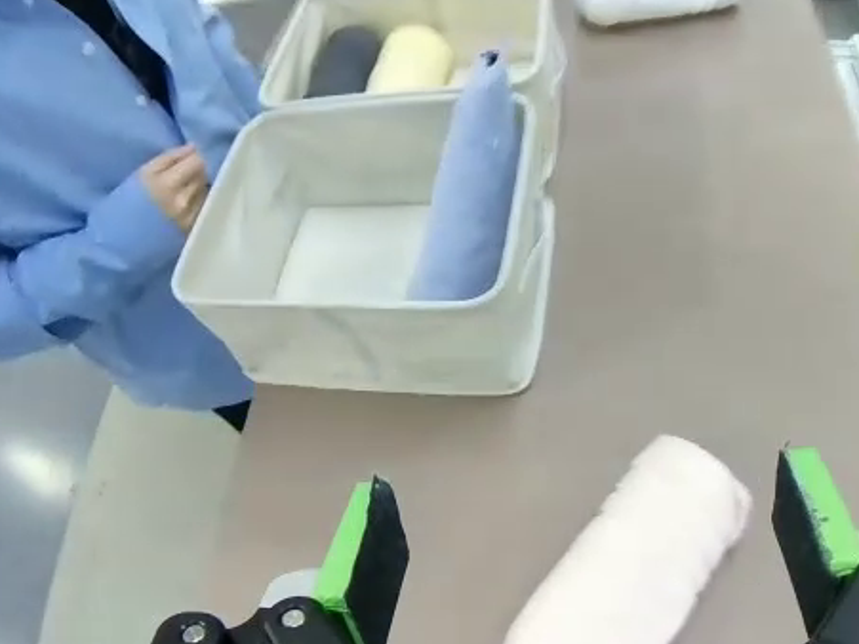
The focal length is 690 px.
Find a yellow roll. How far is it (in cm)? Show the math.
Position in the image: (416, 58)
Endpoints: (379, 59), (452, 59)
Size in the image = 452 − 379 = 73 px
Actual size ≈ 8.4 cm
Distance from the camera = focal length × actual size / size in the image = 690 × 8.4 / 73 = 79.4 cm
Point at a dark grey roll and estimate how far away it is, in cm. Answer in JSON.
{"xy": [349, 54], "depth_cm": 74.5}
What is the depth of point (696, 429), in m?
0.534
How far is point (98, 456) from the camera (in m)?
1.608
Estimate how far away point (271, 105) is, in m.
0.622
